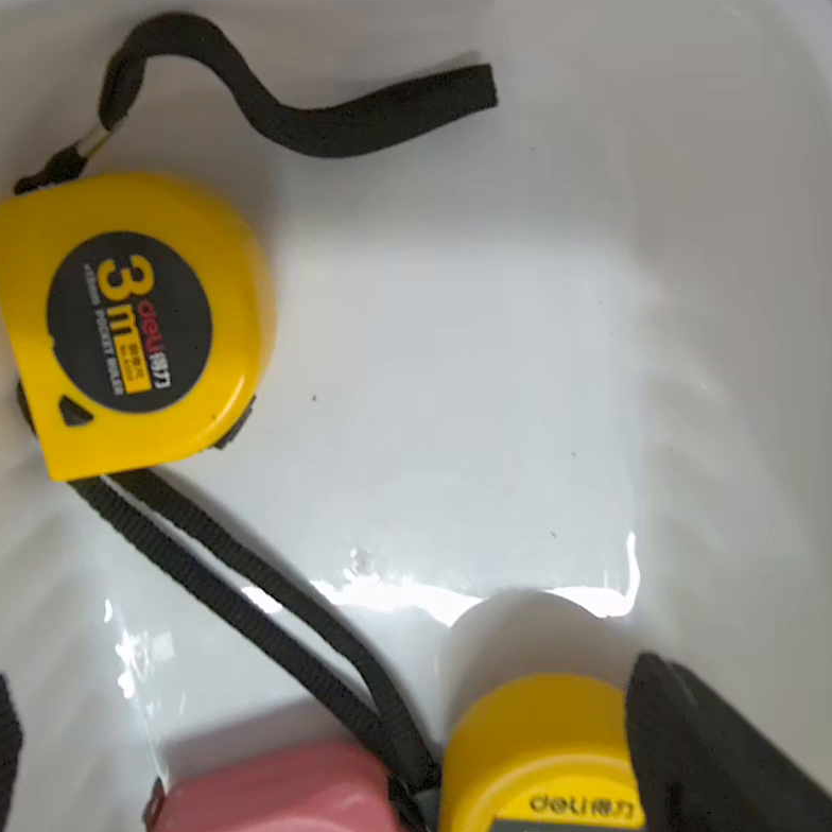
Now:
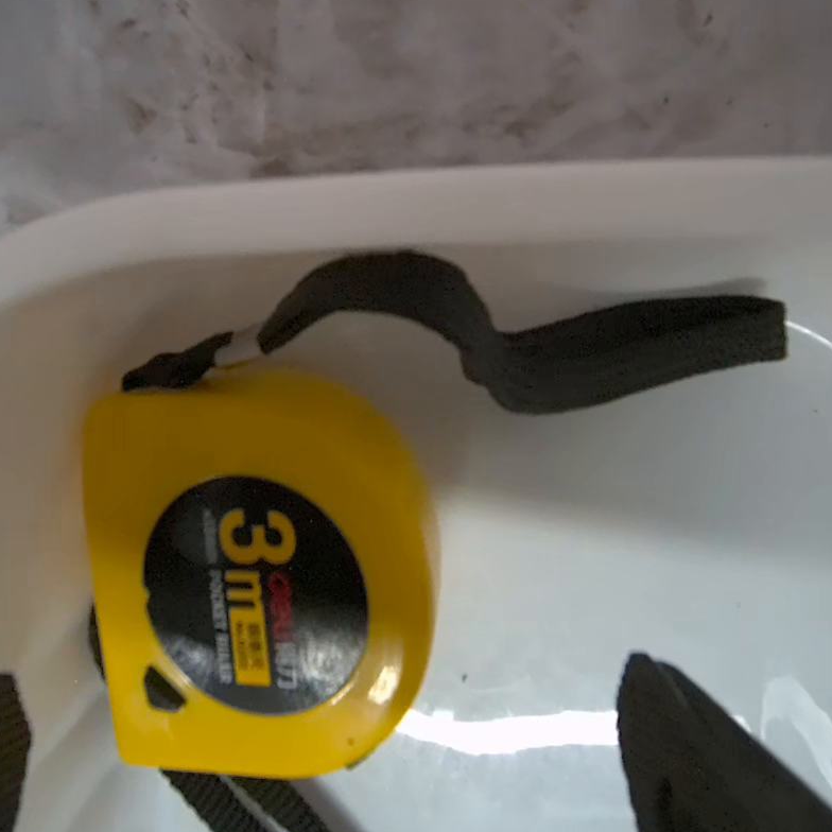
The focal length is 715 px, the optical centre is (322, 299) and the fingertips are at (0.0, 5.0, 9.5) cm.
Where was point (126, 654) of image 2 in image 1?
[44, 390]
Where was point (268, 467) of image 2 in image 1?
[126, 222]
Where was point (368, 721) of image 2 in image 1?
[226, 399]
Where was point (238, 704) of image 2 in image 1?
[130, 408]
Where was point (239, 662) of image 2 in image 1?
[126, 376]
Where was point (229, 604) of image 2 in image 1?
[113, 333]
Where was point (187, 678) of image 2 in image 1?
[90, 398]
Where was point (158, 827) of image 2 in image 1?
[99, 561]
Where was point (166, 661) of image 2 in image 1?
[73, 389]
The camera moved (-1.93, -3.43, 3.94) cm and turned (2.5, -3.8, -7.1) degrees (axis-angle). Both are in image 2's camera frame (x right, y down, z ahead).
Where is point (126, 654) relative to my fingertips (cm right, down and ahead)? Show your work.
Match in image 1: (44, 390)
Lens distortion: small
Corrected for the turn = (44, 390) rotated by (-2.5, 3.8, 7.1) degrees = (85, 388)
Parallax in y = 388 - 654 = -266 px
Pixels from centre = 388 - 299 = 89 px
Depth = (focal length · move down - pixels from centre · move ahead) / parallax = (715 · (-3.43) - 89 · 3.94) / (-266) = (-2452.45 - 350.66) / (-266) = -2803.11 / (-266) = 10.5 cm
Right of the camera ≈ -2.9 cm
Down from the camera ≈ 4.9 cm
Offset = (right, down, depth) - fingertips = (-2.9, 4.9, 10.5) - (0.0, 5.0, 9.5) = (-2.9, -0.1, 1.0) cm
Would closing now pinch that exact spot? maybe
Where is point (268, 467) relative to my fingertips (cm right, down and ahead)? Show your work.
Match in image 1: (126, 222)
Lens distortion: small
Corrected for the turn = (126, 222) rotated by (-2.5, 3.8, 7.1) degrees = (186, 234)
Parallax in y = 234 - 467 = -233 px
Pixels from centre = 234 - 299 = -65 px
Depth = (focal length · move down - pixels from centre · move ahead) / parallax = (715 · (-3.43) - (-65) · 3.94) / (-233) = (-2452.45 - (-256.1)) / (-233) = -2196.35 / (-233) = 9.4 cm
Right of the camera = (x - centre x) · depth / focal length = (268 - 322) · 9.4 / 715 = -0.7 cm
Down from the camera = (y - centre y) · depth / focal length = (467 - 299) · 9.4 / 715 = 2.2 cm
Offset = (right, down, depth) - fingertips = (-0.7, 2.2, 9.4) - (0.0, 5.0, 9.5) = (-0.7, -2.8, -0.1) cm
Would closing now pinch that exact spot? no
